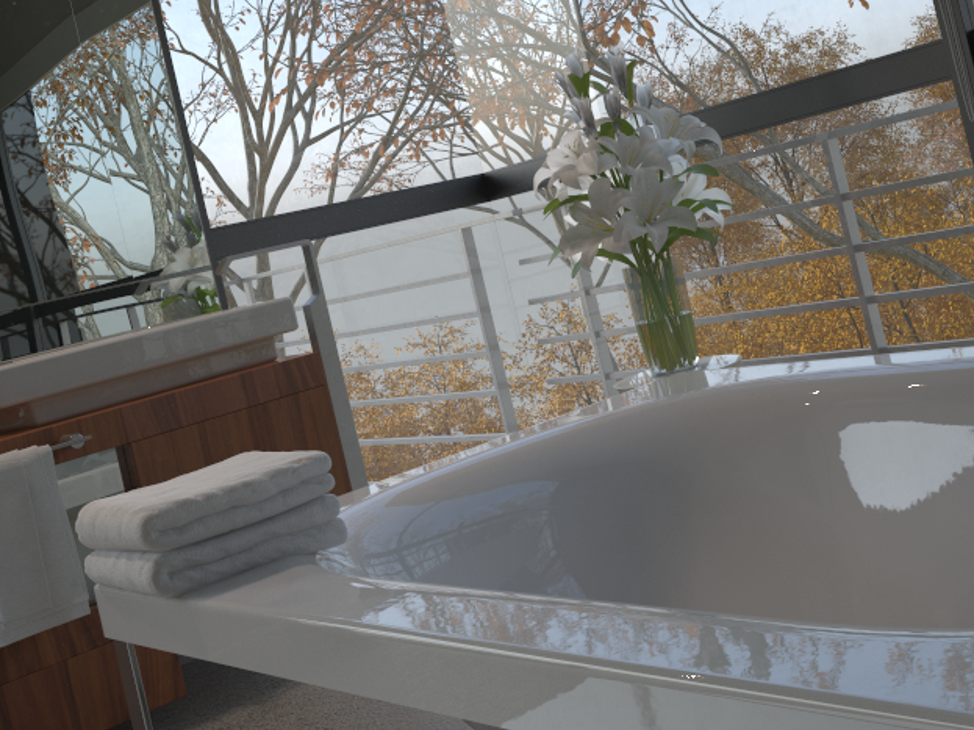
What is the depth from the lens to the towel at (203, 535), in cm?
211.2
